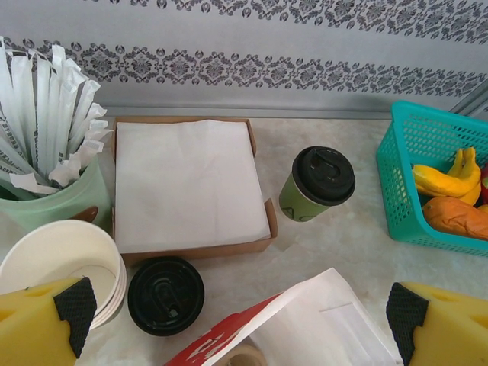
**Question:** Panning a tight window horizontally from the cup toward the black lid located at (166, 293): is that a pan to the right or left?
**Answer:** Left

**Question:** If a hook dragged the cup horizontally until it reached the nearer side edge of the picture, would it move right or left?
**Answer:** Right

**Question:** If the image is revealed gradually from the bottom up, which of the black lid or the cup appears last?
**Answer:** The cup

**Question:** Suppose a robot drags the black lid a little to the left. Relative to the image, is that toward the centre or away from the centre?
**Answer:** Away from the centre

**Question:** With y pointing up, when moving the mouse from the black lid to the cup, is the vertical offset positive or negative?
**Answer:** Positive

